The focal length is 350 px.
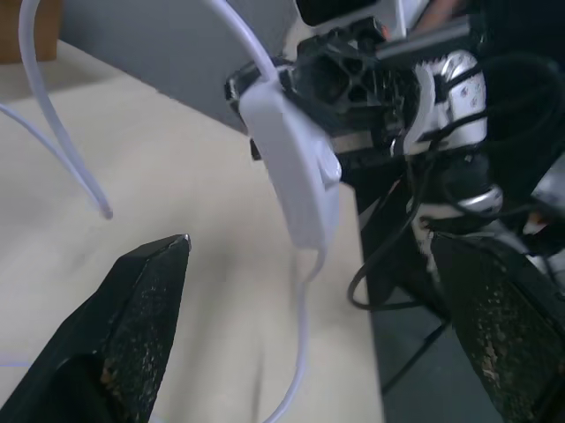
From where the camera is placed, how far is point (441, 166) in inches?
9.72

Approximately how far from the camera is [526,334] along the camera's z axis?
2.49 inches

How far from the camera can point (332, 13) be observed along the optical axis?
154 millimetres

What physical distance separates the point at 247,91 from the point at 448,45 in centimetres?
7.9

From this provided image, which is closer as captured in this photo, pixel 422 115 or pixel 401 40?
pixel 401 40

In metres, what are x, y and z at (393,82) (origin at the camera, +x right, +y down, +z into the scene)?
(0.040, -0.048, 0.126)

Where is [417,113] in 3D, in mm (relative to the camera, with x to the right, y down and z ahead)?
(62, -46, 159)

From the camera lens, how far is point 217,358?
0.24 metres

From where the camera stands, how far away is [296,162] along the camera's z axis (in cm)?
9.2

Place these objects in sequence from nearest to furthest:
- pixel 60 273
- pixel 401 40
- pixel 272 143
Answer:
pixel 272 143 → pixel 401 40 → pixel 60 273

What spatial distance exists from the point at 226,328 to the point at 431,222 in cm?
18.1

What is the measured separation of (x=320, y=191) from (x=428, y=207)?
0.20 m

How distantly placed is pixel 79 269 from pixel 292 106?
0.23 metres

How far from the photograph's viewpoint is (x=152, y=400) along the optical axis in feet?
0.24

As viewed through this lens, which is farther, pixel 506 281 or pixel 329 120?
pixel 329 120

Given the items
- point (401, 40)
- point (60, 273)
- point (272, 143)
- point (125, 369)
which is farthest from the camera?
point (60, 273)

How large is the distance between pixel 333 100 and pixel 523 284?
0.07 meters

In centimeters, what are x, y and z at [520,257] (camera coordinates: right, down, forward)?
(5.1, 1.0, 7.3)

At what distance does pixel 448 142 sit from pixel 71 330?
0.793 ft

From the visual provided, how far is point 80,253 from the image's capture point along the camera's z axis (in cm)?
26.2

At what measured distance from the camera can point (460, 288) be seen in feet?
0.28

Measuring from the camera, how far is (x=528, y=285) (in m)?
0.07

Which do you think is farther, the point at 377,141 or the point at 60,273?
the point at 60,273
